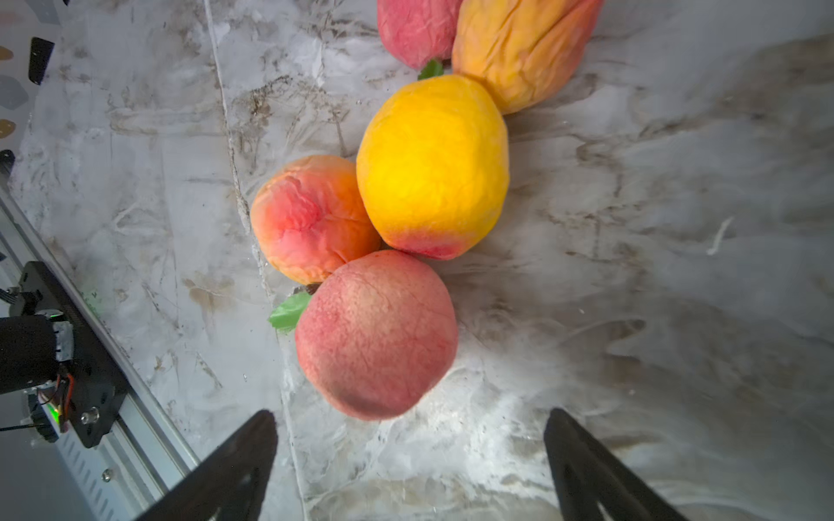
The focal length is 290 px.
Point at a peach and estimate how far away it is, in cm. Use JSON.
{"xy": [378, 326], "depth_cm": 10.8}
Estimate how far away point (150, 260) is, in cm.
26.1
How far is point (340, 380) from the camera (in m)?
0.110
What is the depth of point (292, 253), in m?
0.133
